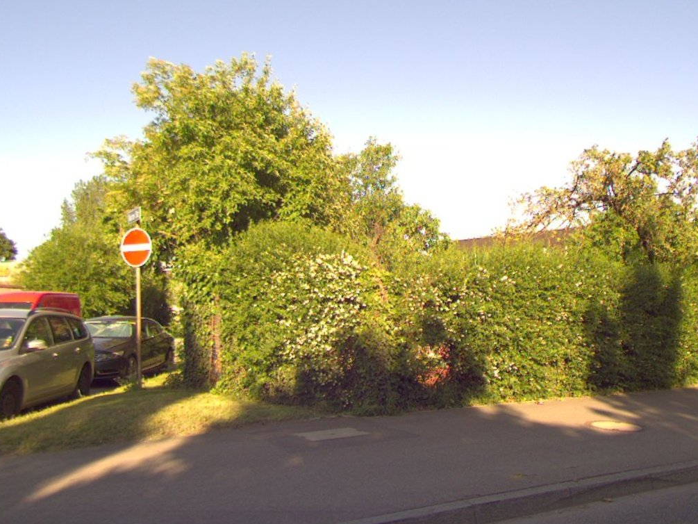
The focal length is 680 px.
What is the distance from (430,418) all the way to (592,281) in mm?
3995

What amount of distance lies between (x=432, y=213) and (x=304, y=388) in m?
19.2

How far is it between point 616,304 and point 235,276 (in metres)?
6.05

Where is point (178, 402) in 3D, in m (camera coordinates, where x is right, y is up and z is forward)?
(-2.21, -1.75, 8.84)

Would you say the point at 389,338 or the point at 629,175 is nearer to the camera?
the point at 389,338

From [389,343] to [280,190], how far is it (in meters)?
5.12

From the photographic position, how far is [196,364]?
1102 centimetres

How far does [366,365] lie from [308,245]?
68.5 inches

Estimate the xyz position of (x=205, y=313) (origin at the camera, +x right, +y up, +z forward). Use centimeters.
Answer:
(-230, -81, 1105)

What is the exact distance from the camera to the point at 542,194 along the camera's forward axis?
1199 centimetres

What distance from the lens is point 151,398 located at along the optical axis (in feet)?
29.6

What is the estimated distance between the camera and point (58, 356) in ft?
34.3

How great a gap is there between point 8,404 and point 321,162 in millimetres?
6937

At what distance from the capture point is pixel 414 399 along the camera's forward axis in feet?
30.9

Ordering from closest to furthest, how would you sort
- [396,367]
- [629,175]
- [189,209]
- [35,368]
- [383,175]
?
1. [396,367]
2. [35,368]
3. [629,175]
4. [189,209]
5. [383,175]

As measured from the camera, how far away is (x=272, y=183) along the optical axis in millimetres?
13621

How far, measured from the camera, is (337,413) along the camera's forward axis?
879cm

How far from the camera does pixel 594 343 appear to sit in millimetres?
10653

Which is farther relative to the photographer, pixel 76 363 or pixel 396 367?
pixel 76 363

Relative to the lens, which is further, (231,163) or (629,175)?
(231,163)

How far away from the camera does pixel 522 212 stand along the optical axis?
38.2ft

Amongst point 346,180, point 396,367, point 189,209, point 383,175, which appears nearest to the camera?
point 396,367

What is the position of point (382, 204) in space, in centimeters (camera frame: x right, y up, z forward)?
(91, 150, 1873)
